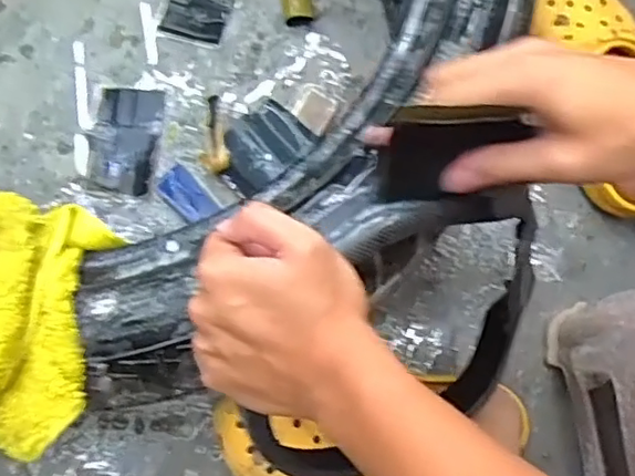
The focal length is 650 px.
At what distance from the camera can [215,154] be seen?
650 mm

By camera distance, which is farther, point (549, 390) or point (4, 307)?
point (549, 390)

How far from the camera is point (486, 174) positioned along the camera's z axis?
0.33m

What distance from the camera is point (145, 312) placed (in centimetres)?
38.3

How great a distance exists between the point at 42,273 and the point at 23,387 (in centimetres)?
6.4

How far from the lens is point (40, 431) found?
1.183 ft

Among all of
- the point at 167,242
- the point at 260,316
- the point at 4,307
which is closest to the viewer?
the point at 260,316

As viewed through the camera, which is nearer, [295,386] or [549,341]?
[295,386]

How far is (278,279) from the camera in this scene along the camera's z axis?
0.31 m

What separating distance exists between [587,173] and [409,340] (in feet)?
1.12

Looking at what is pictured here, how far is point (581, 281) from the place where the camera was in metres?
0.63

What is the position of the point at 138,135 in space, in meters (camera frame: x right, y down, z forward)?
(-0.186, -0.107, 0.681)

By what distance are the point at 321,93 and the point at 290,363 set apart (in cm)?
42.1

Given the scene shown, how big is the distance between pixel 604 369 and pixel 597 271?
6.29 inches

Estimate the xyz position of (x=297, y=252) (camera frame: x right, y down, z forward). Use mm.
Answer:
(-10, 7, 313)

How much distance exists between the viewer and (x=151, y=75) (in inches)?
27.48

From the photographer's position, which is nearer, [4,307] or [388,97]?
[4,307]

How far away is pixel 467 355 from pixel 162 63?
43.9cm

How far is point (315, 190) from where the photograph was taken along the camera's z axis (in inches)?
15.66

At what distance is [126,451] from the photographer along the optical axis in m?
0.60

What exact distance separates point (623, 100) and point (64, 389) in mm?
325

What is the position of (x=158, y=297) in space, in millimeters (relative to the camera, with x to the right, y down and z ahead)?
(-93, 35, 383)

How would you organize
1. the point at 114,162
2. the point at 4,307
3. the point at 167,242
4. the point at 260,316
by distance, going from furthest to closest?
the point at 114,162 → the point at 167,242 → the point at 4,307 → the point at 260,316
